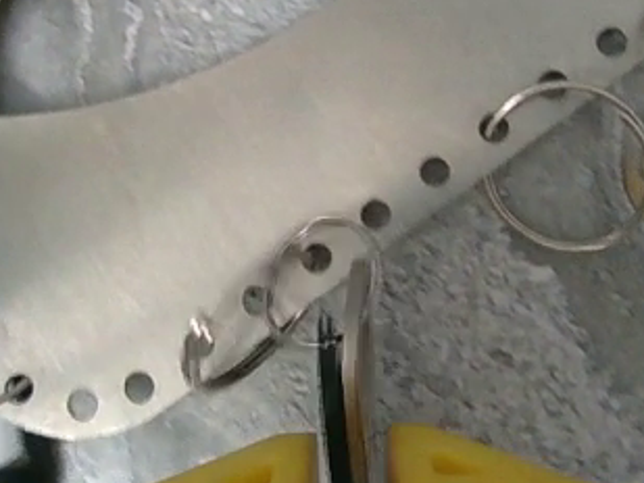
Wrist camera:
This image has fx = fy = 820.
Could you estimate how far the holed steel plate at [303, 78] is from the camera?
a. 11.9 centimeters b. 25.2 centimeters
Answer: a.
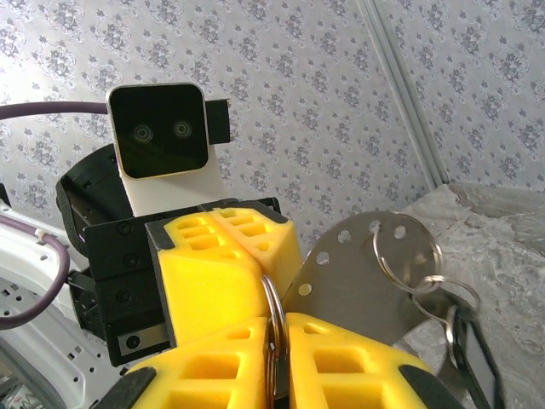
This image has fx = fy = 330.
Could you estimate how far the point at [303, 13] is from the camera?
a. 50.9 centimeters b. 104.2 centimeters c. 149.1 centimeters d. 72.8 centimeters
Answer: d.
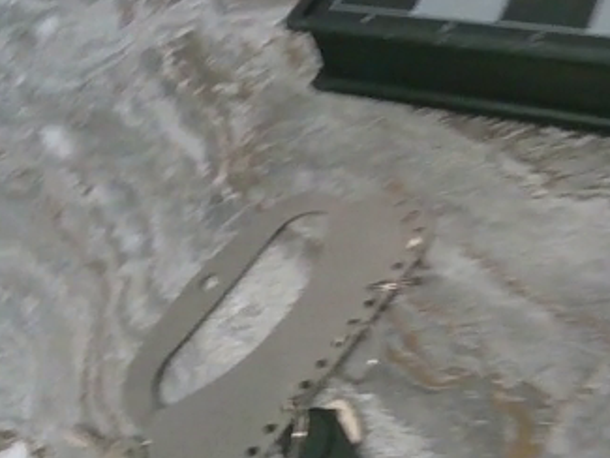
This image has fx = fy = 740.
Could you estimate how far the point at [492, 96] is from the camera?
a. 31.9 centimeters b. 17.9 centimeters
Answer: a.
